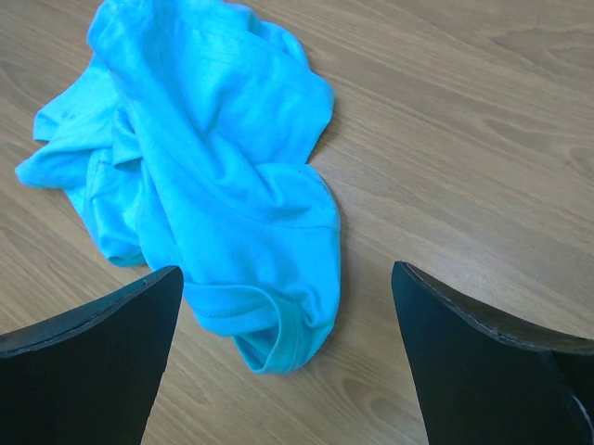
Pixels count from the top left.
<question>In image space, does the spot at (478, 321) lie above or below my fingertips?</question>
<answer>below</answer>
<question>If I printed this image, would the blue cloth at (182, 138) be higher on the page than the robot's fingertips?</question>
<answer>yes</answer>
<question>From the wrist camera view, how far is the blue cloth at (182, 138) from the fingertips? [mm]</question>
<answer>140</answer>
